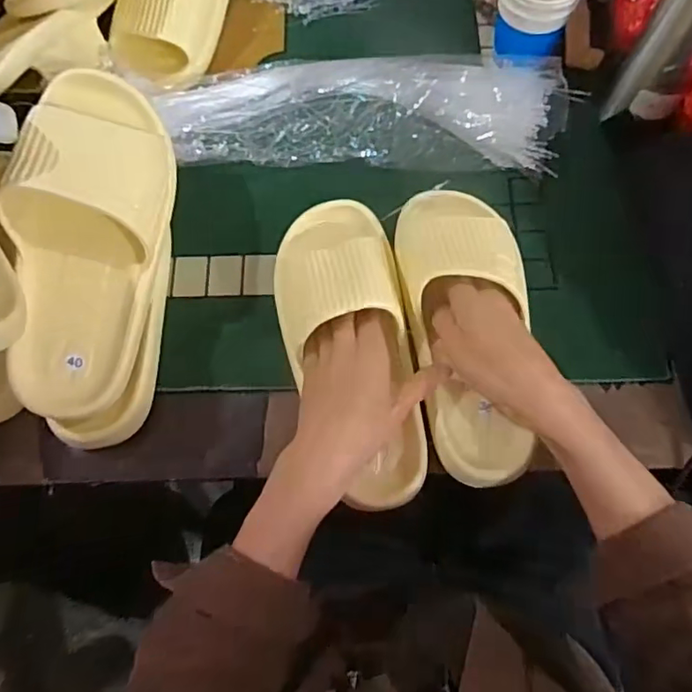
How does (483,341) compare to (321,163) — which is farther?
(321,163)

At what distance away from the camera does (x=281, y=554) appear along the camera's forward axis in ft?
1.14

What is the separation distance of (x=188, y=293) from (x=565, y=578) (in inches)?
16.62

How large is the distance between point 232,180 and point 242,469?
263mm

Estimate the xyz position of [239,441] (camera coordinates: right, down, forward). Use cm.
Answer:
(-8.5, 7.6, 45.1)

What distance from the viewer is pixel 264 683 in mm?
351

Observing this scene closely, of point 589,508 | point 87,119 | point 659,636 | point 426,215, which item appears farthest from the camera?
point 426,215

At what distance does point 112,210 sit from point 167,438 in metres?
0.18

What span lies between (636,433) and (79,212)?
461 mm

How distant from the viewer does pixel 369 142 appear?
0.52m

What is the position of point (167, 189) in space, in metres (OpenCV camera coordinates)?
(-0.140, -0.123, 0.442)

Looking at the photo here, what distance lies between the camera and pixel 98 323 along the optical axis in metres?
0.42

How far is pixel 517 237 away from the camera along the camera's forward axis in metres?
0.50

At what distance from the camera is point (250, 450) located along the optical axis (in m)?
0.45

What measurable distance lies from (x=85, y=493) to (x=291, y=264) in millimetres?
334

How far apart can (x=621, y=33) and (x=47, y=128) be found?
19.37 inches

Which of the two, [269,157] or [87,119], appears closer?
[87,119]

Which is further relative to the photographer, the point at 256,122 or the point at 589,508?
the point at 256,122

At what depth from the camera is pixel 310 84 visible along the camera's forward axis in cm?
53.3

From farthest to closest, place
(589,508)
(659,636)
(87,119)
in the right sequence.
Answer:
(87,119) > (589,508) > (659,636)

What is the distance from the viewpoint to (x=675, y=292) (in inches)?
17.12

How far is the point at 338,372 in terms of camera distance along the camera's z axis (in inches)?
15.69

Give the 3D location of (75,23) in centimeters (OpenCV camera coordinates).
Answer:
(-24.9, -29.8, 52.1)
